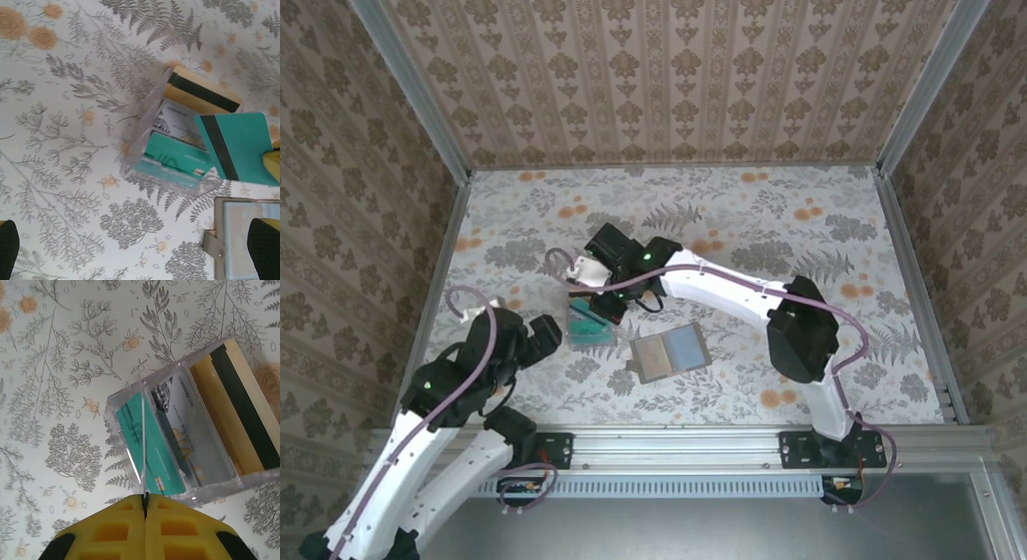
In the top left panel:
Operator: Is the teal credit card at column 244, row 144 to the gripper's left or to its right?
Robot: The answer is right.
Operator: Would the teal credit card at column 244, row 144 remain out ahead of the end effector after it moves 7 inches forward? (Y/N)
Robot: N
